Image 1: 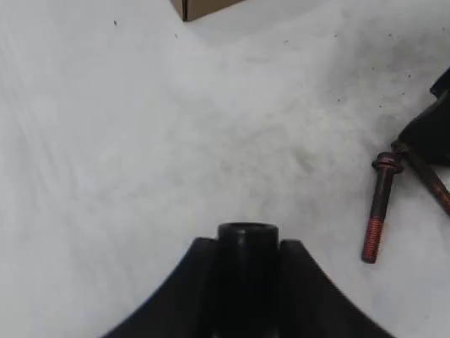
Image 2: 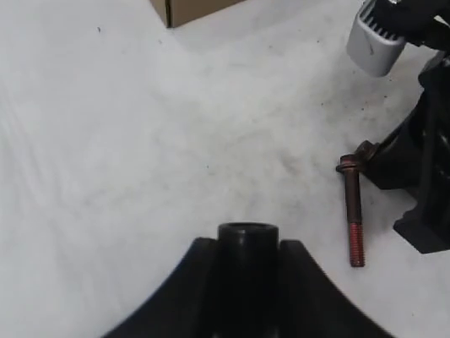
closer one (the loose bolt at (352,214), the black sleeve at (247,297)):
the black sleeve
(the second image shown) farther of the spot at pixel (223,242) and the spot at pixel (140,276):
the spot at pixel (140,276)
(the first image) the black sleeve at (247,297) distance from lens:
108 mm
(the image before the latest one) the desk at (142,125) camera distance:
281 mm
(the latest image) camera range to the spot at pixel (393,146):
243 mm
